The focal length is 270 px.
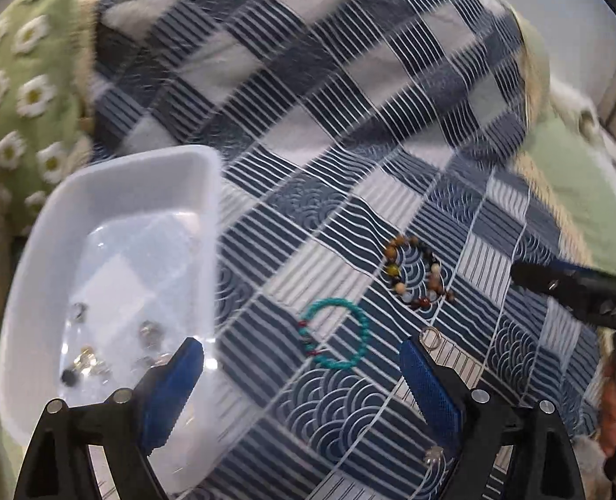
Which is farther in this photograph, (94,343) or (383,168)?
(383,168)

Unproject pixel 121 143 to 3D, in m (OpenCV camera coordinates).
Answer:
(-0.243, -0.146, 0.275)

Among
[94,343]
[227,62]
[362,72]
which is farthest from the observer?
[362,72]

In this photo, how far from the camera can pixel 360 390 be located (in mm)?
192

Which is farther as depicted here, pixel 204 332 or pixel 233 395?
pixel 233 395

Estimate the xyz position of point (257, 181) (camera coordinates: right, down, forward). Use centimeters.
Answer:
(-5.9, -8.1, 30.7)

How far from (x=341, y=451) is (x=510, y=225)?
1.145 feet

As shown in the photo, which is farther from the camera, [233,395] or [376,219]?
[376,219]

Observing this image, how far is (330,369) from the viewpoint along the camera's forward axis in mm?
200

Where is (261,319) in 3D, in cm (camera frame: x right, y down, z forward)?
(-3.8, 5.8, 21.8)

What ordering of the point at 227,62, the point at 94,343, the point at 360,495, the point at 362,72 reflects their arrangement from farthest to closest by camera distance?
the point at 362,72 → the point at 227,62 → the point at 94,343 → the point at 360,495

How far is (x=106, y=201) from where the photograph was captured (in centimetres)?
24.3

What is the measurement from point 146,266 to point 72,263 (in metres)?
0.102

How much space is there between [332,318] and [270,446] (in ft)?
0.389

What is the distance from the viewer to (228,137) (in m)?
0.325

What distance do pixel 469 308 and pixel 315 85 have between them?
31.7 cm

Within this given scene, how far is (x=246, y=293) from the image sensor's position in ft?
0.757

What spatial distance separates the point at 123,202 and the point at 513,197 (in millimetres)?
533

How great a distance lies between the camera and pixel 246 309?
22.2 cm

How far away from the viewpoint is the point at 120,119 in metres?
0.259

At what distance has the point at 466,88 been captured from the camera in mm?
310

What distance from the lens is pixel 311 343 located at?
0.211m

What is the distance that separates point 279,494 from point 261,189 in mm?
302
